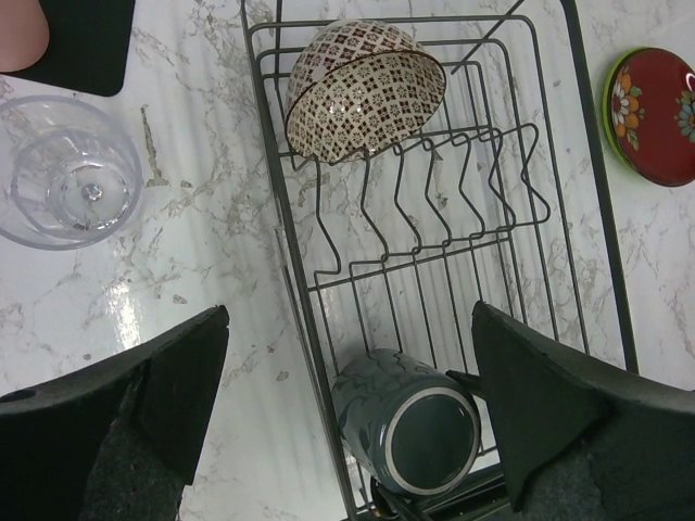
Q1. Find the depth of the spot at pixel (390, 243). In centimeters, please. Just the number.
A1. 39.0

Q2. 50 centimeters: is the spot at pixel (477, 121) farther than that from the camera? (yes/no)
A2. no

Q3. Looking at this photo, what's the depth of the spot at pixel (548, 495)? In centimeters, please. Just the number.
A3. 9.1

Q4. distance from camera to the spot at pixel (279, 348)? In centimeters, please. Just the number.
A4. 35.6

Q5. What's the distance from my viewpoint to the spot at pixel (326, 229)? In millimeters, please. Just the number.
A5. 369

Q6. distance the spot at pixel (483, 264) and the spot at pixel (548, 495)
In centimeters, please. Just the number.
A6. 34.6

